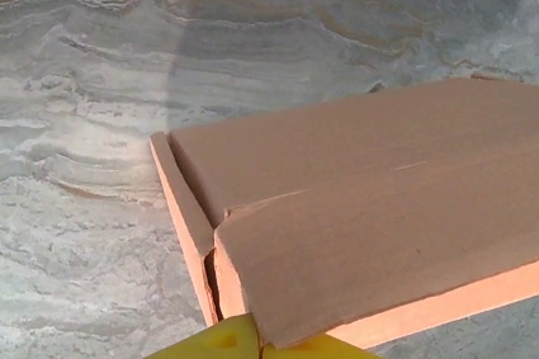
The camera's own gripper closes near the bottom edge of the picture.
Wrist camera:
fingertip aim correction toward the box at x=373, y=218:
0.9 inches to the right and 0.7 inches up.
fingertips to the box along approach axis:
0.6 inches.
